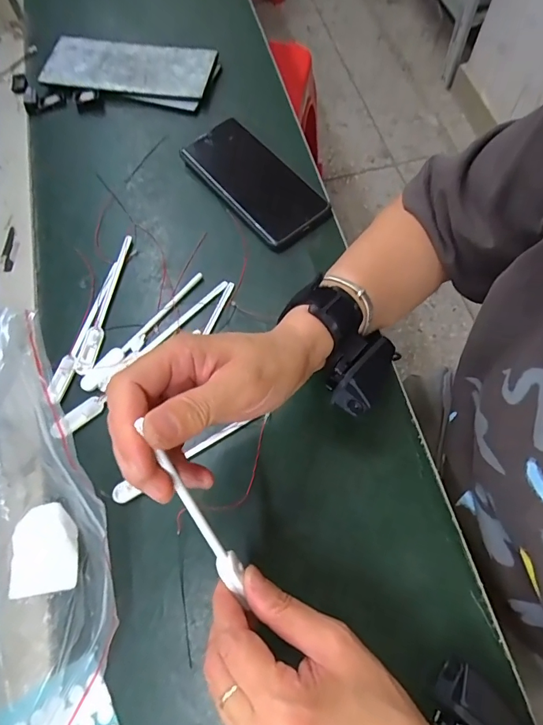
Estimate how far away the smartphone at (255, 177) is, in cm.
43.9
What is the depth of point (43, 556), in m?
0.303
